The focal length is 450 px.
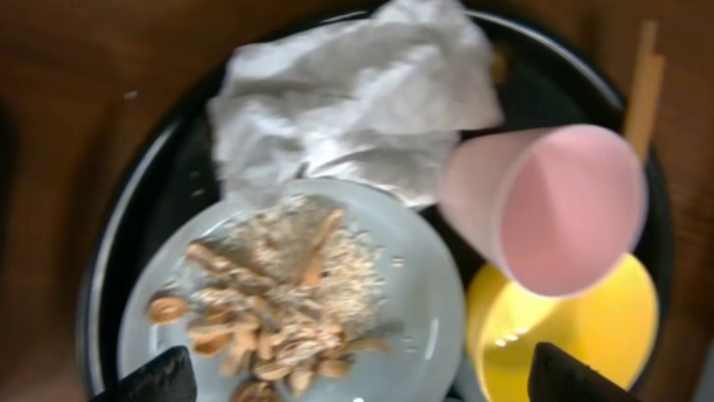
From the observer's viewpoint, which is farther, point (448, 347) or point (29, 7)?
point (448, 347)

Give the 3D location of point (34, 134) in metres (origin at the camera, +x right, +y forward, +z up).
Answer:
(-0.152, 0.212, 0.031)

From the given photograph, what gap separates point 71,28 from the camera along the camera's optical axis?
8.19 inches

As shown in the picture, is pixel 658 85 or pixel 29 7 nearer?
pixel 29 7

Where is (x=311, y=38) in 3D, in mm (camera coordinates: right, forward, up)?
(-21, 210, 76)

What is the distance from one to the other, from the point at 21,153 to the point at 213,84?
9.9cm

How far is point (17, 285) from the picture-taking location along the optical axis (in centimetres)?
22.1

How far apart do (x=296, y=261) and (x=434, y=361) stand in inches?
4.33

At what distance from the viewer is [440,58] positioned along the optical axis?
20.6 cm

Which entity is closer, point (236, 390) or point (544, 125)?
point (236, 390)

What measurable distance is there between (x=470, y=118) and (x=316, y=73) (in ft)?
0.265

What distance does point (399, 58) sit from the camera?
0.672 ft

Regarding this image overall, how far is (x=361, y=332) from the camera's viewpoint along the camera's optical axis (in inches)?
10.29

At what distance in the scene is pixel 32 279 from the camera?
0.729 feet

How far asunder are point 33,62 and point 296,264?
156 mm

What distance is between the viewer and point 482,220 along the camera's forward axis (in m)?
0.195

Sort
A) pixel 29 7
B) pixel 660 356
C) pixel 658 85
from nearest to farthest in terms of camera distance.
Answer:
pixel 29 7 < pixel 658 85 < pixel 660 356

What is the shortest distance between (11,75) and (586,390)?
25.3 centimetres

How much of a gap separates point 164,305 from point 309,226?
0.085m

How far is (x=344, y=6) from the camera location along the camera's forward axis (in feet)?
0.776

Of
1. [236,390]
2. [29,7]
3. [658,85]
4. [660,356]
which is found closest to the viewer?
[29,7]

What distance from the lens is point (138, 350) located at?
0.226 meters

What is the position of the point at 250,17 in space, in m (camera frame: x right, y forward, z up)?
(-0.054, 0.226, 0.093)
